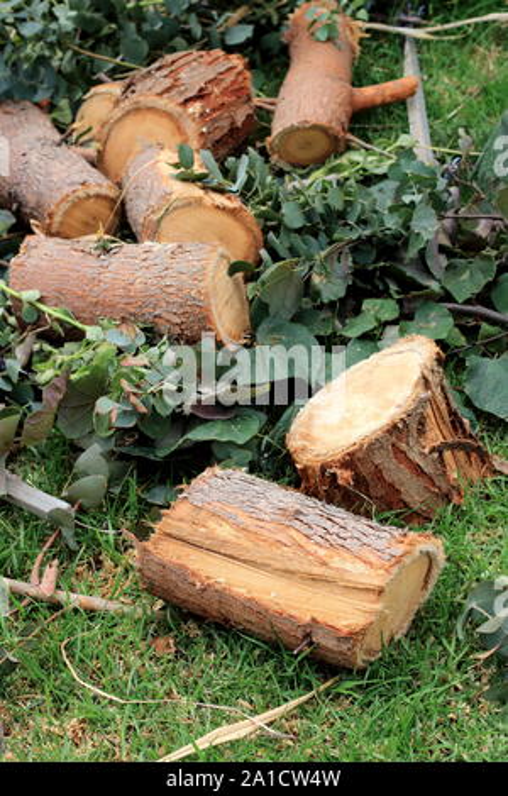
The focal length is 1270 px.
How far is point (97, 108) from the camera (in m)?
3.916
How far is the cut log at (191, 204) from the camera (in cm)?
328.5
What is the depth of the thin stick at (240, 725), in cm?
240.6
